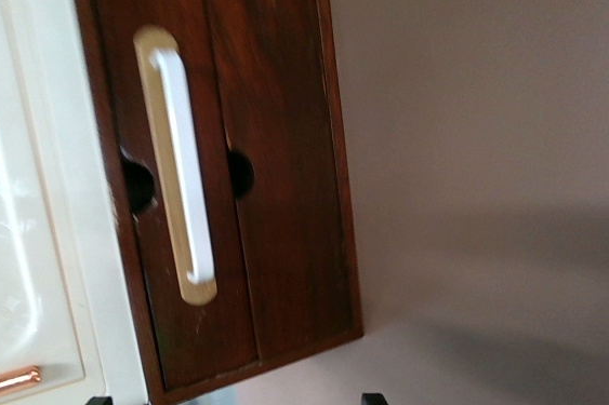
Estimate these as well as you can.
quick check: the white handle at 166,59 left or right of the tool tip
left
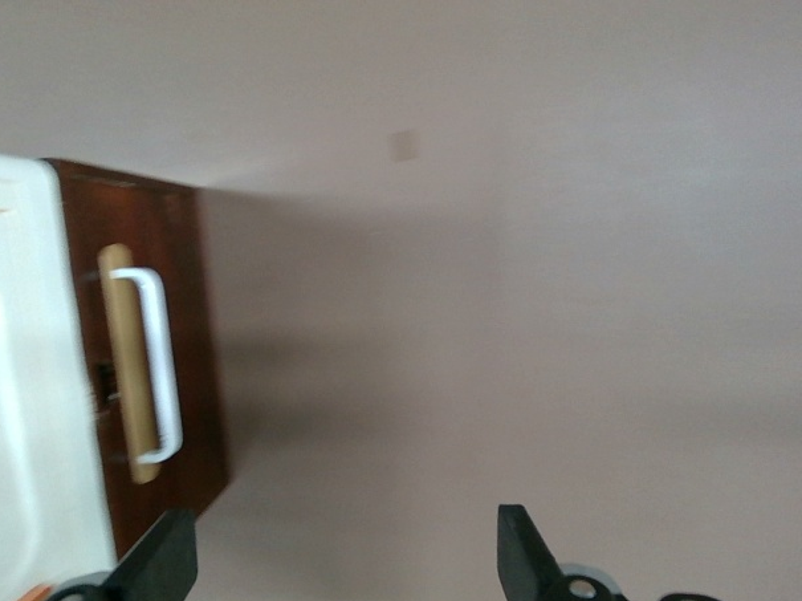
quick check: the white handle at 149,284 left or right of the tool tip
left
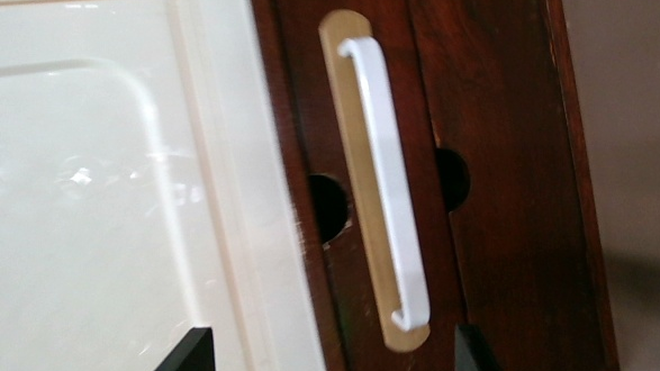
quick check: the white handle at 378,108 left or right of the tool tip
right
